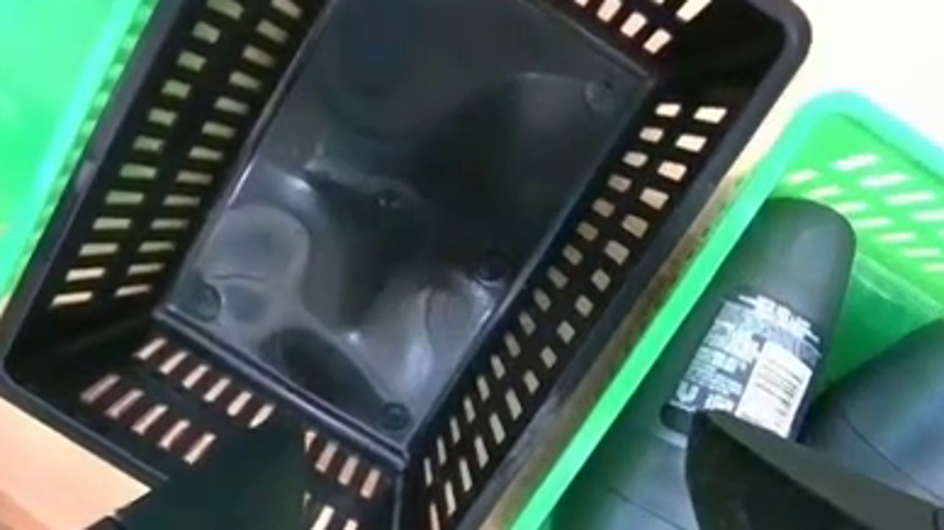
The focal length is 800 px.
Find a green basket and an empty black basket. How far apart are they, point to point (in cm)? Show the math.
Green basket: pixel (860, 254), depth ≈ 20.5 cm
Empty black basket: pixel (392, 229), depth ≈ 21.4 cm
Gap in the image plane ≈ 12.2 cm
Depth gap = 21.4 − 20.5 = 0.9 cm
Distance = √(gap in the image plane² + depth gap²) = √(12.2² + 0.9²) = 12.2 cm
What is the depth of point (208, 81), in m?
0.180
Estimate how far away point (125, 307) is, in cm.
20.5
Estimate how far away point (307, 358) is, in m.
0.223
